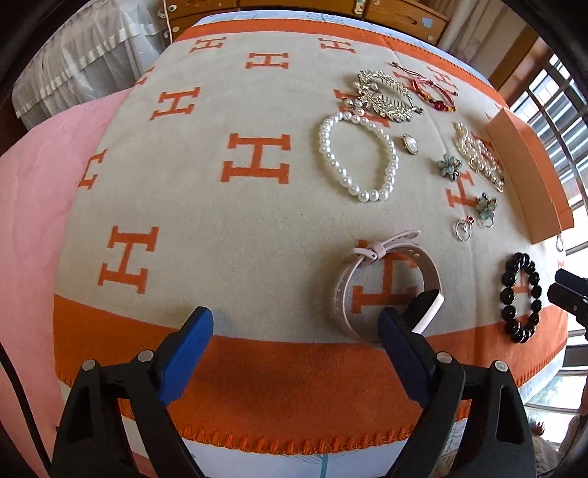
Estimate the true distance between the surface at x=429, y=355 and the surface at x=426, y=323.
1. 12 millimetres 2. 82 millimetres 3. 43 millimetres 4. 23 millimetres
3.
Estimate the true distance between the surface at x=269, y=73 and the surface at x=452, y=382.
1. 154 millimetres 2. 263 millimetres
2.
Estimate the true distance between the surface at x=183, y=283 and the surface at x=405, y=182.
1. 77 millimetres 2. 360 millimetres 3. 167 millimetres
3.
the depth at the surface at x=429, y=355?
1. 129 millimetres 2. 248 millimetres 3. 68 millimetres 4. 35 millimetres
3.
